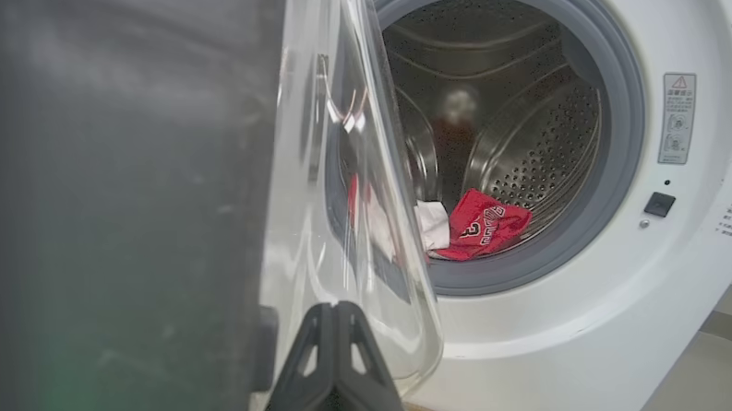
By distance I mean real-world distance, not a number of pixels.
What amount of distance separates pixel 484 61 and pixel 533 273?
1.354ft

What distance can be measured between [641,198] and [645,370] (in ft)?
0.667

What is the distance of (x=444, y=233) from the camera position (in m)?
0.591

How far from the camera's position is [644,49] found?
0.436 meters

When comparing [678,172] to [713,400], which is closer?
[678,172]

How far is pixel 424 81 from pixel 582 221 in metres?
0.419

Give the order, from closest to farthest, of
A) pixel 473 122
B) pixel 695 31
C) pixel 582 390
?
1. pixel 695 31
2. pixel 582 390
3. pixel 473 122

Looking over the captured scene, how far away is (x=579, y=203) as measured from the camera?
49.7 cm

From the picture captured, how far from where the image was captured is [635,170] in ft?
1.540

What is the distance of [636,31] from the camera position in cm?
43.4

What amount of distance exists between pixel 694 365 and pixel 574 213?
958mm

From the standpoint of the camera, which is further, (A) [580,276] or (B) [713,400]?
(B) [713,400]

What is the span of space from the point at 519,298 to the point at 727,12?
0.319 metres

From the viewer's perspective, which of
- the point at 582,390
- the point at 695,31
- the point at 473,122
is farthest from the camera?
the point at 473,122

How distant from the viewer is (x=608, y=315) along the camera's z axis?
0.496 metres

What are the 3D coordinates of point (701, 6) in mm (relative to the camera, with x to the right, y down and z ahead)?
(281, -166, 413)

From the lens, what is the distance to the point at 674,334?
488 millimetres

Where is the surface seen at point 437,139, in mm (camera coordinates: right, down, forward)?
(123, -110, 818)

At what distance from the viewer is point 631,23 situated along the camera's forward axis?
432 millimetres

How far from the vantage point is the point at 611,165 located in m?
0.467

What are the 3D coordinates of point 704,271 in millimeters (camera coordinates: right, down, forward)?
(343, 67, 464)

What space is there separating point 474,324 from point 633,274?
0.587 ft

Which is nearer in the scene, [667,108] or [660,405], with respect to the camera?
[667,108]
